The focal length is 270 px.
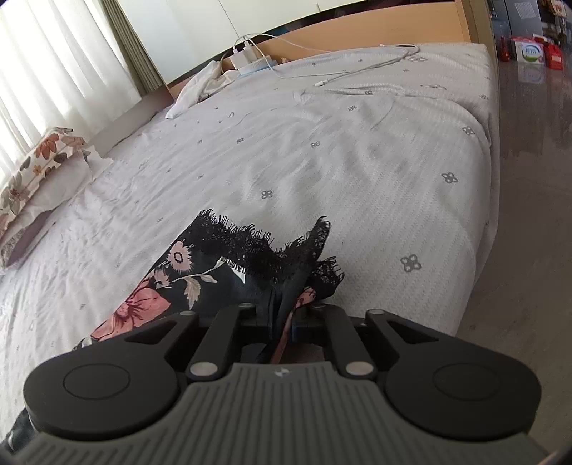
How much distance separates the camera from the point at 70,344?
0.224 meters

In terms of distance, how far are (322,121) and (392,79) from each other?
162mm

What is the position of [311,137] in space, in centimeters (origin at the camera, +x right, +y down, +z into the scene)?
(3.1, -10.1, 28.6)

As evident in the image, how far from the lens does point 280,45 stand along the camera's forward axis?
0.711 m

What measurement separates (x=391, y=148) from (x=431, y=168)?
0.048 m

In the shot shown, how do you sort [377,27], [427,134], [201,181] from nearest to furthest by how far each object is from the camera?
[427,134] → [201,181] → [377,27]

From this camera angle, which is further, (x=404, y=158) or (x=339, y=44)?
(x=339, y=44)

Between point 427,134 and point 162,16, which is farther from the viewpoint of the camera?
point 162,16

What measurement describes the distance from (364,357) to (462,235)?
0.116 meters

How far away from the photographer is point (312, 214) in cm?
20.2

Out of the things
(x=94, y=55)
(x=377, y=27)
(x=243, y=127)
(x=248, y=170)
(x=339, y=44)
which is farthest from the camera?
(x=94, y=55)

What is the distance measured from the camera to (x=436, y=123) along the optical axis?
215mm

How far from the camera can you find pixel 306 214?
0.674 ft

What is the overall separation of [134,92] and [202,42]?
719mm

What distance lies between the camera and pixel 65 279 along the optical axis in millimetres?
360

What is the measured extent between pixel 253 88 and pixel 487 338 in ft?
2.659

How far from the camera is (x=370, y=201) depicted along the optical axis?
7.24 inches

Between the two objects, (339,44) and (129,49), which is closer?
(339,44)

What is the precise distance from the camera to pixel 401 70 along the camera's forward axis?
0.364 m

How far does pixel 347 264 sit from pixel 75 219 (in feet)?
2.667

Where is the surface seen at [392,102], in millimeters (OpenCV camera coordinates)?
(131, -151, 275)

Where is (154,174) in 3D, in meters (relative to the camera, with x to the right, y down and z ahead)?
(-0.259, -0.108, 0.486)

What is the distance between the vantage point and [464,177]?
160mm
